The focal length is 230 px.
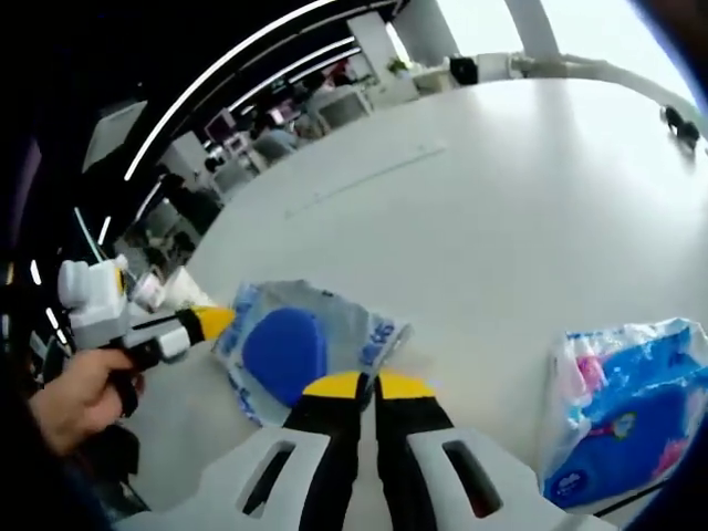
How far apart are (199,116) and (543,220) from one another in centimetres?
629.2

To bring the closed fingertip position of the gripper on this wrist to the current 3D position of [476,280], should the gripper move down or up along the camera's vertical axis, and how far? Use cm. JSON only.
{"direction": "up", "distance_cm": 4.7}

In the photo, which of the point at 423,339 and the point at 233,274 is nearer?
the point at 423,339

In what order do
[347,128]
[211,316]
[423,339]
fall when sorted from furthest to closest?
[347,128] → [211,316] → [423,339]

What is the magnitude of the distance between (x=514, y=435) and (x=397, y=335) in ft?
0.305

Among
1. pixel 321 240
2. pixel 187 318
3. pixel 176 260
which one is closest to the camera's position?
pixel 187 318

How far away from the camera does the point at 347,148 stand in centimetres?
52.9

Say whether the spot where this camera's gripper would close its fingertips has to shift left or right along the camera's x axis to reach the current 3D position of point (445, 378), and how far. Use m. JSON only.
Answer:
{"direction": "right", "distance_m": 0.037}

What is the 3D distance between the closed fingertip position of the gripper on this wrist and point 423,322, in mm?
46

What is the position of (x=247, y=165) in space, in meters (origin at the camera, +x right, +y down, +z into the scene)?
(-1.695, -1.494, 2.815)

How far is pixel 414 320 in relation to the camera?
0.163 m

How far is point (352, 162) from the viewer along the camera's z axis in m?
0.441

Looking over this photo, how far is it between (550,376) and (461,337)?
0.066m

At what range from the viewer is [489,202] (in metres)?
0.205

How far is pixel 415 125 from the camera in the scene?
0.463 meters

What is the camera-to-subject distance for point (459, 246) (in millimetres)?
187

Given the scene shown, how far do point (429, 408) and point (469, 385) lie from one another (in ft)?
0.187

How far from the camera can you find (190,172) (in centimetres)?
396.4

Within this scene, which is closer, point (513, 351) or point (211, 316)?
point (513, 351)

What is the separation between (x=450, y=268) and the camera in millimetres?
178

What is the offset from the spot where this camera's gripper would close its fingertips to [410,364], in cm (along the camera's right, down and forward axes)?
(1.8, 0.7, 1.4)

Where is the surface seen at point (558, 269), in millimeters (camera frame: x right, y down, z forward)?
(143, 0, 130)

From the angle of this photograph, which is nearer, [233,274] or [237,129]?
[233,274]

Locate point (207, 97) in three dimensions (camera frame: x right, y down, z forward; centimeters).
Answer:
(-347.7, -377.9, 318.9)

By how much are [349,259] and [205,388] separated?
0.232 m

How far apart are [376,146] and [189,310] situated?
450 millimetres

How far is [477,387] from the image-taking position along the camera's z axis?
0.113 meters
